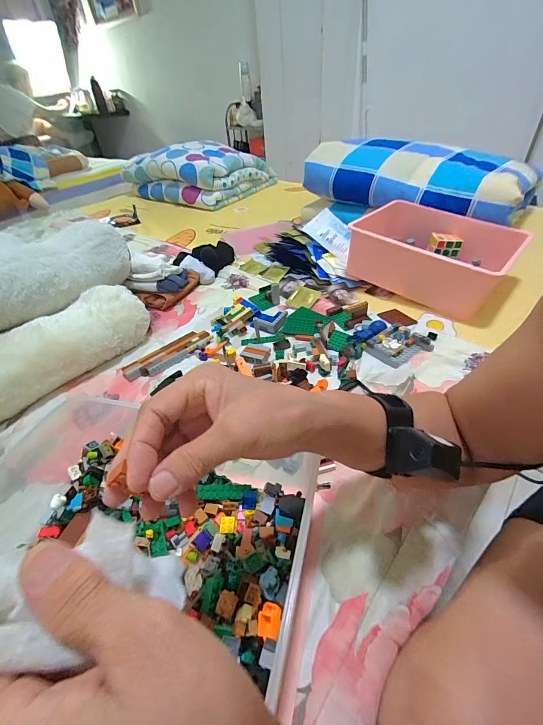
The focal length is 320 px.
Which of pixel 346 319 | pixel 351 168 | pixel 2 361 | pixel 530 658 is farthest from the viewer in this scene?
pixel 351 168

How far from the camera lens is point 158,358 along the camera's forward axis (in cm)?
59.6

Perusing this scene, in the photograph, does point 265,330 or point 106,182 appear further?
point 106,182

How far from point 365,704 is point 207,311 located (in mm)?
642

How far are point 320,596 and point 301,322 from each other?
46.1 cm

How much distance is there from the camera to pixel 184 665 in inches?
4.14

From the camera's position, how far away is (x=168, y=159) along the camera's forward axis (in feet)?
4.125

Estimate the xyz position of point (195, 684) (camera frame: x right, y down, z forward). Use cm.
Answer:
(-2.4, 10.3, 10.2)

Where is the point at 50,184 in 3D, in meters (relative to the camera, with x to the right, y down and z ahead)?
(-1.228, -0.987, 1.768)

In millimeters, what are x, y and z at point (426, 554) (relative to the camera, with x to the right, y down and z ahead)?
(160, 199, 329)

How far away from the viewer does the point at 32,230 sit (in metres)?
1.214

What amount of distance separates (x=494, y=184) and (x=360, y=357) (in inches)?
20.58

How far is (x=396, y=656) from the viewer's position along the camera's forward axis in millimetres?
277

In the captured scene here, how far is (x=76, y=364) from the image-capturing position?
549 mm

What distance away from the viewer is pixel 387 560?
31.9 cm

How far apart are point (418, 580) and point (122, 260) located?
740 mm

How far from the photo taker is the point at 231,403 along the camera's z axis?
20.1cm

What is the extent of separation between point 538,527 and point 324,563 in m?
0.243

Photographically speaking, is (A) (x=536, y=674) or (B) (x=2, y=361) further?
(B) (x=2, y=361)

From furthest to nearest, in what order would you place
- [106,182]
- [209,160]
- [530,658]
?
[106,182], [209,160], [530,658]

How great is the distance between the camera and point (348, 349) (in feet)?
1.822

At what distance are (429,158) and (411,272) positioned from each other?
35.9cm

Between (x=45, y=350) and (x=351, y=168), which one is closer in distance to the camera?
(x=45, y=350)
